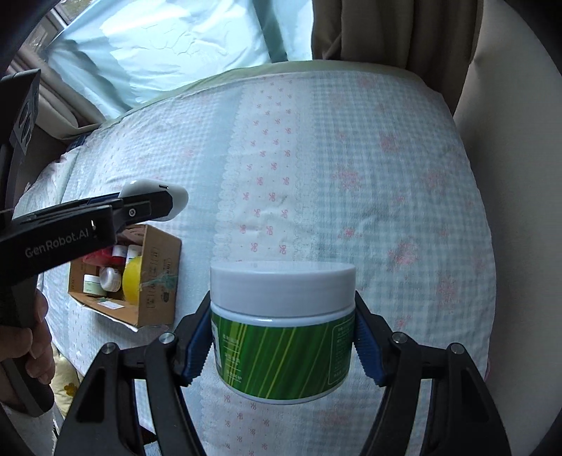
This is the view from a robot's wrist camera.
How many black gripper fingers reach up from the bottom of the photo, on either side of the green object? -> two
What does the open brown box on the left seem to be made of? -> cardboard
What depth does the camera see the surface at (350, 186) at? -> 34cm
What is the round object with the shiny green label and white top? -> a jar
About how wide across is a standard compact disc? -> A standard compact disc is about 12 centimetres across.
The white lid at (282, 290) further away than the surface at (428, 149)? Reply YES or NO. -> NO
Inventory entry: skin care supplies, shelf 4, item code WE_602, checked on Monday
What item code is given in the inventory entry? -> WE_602
